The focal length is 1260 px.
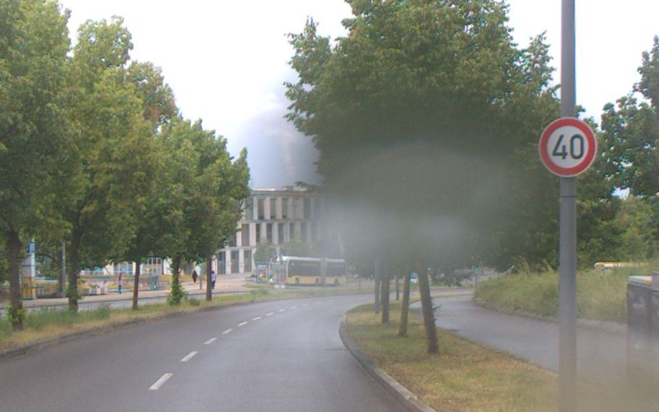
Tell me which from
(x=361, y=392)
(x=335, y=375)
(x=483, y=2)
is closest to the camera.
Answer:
(x=361, y=392)

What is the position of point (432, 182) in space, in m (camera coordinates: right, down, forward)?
(1.84, -0.40, 22.90)

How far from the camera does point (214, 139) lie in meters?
58.8

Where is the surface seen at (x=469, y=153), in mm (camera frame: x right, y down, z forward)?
(2308, -812, 21110)

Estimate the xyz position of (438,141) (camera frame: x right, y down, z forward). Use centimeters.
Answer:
(184, -104, 2152)

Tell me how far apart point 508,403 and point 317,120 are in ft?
25.8

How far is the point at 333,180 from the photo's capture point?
37461 mm

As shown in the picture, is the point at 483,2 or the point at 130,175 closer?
the point at 483,2

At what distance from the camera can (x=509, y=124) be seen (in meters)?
22.1

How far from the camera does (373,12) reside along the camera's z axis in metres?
22.8

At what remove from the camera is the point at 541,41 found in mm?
24170

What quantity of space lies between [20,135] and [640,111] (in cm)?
2594

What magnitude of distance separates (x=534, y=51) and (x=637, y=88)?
693 inches

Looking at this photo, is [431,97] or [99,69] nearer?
[431,97]

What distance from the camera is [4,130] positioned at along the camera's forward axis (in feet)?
73.2

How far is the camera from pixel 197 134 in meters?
58.1

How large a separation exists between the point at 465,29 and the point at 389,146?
2.50 metres

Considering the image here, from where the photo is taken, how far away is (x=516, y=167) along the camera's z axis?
71.0 feet

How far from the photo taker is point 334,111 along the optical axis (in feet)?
70.3

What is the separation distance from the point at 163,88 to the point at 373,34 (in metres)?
17.6

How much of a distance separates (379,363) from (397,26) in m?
5.71

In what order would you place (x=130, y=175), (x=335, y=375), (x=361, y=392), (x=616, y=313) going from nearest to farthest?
(x=361, y=392) → (x=335, y=375) → (x=616, y=313) → (x=130, y=175)

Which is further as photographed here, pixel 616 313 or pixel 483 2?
pixel 616 313
